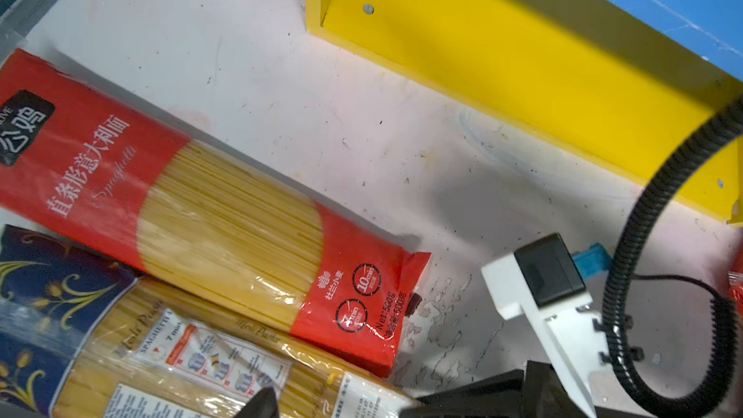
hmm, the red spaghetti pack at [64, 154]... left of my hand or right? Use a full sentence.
To center on the red spaghetti pack at [64, 154], the arm must translate left.
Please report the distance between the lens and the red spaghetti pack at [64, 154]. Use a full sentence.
Seen from the camera, the red spaghetti pack at [64, 154] lies at a depth of 188 mm.
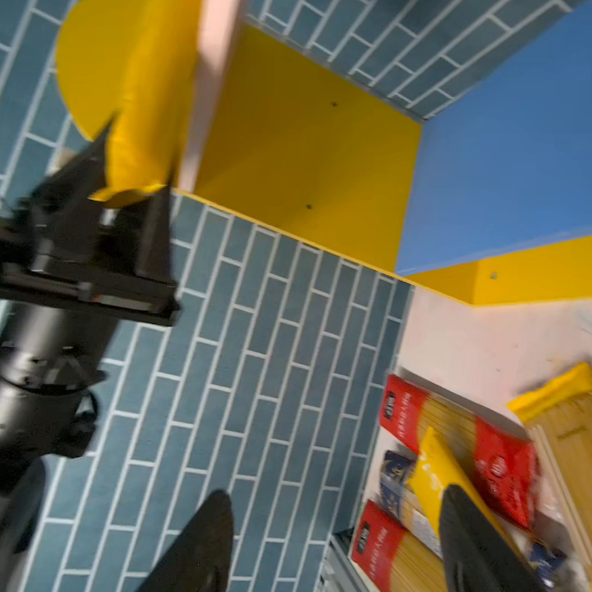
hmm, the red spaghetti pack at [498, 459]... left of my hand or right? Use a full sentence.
To center on the red spaghetti pack at [498, 459], the arm must translate right.
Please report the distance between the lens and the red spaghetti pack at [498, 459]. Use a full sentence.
Seen from the camera, the red spaghetti pack at [498, 459] lies at a depth of 411 mm.
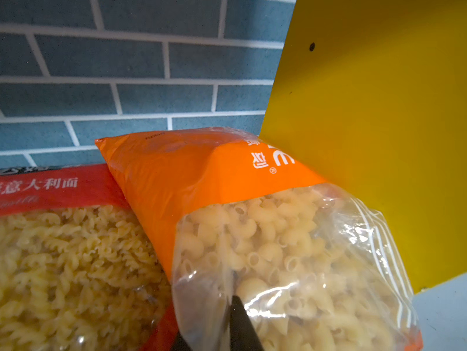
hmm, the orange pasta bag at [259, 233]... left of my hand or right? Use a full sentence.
To center on the orange pasta bag at [259, 233], the arm must translate right.
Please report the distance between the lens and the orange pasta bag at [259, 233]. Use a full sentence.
Seen from the camera, the orange pasta bag at [259, 233] lies at a depth of 114 mm.
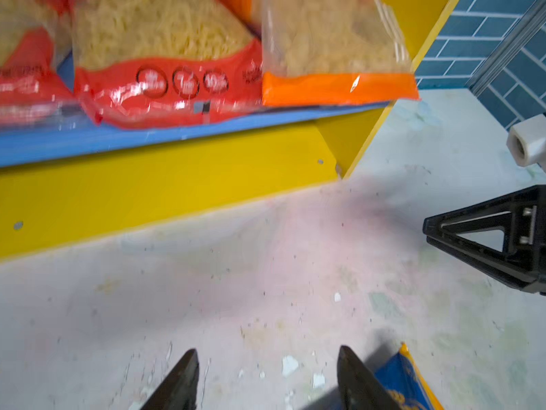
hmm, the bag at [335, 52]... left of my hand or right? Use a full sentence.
To center on the bag at [335, 52], the arm must translate right.
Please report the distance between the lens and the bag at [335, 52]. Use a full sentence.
Seen from the camera, the bag at [335, 52] lies at a depth of 217 mm.
